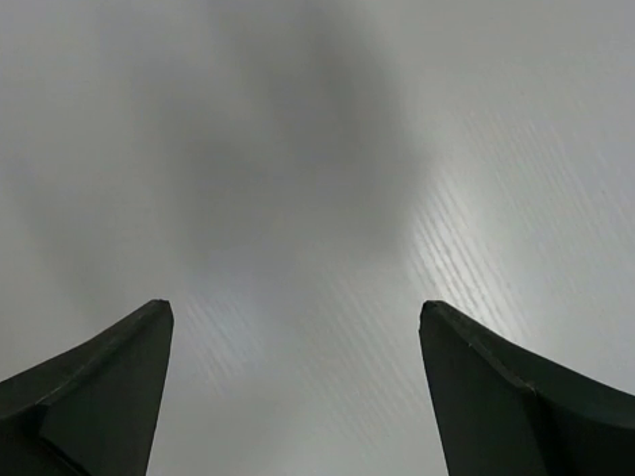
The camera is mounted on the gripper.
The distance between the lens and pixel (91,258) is 11.7 inches.
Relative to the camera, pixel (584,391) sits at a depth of 3.3 inches.
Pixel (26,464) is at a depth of 2.7 inches.
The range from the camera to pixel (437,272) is 11.2 inches.
